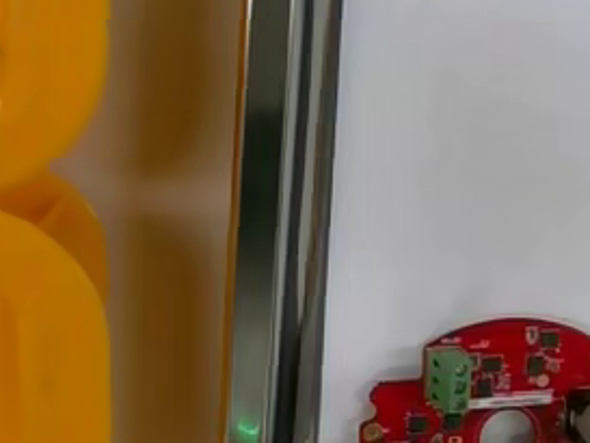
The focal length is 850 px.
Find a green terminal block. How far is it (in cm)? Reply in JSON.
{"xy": [448, 379], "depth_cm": 24.4}
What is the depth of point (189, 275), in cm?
23.0
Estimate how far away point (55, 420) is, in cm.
16.3
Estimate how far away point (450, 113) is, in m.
0.229
